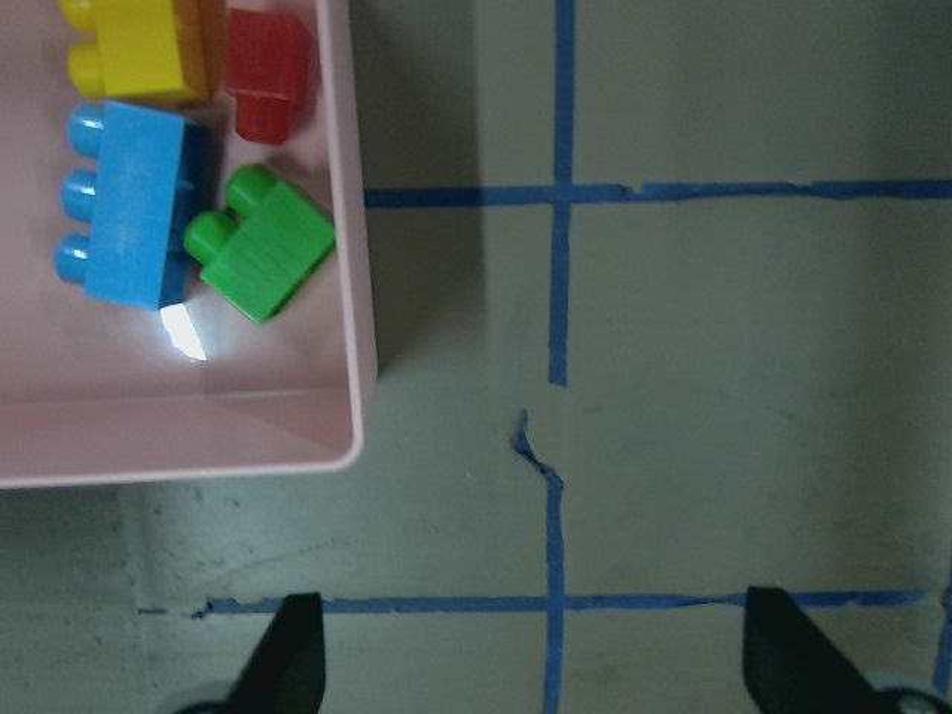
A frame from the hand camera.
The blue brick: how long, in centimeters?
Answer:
About 9.3 centimeters.
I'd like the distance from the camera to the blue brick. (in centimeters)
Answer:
About 32.9 centimeters.
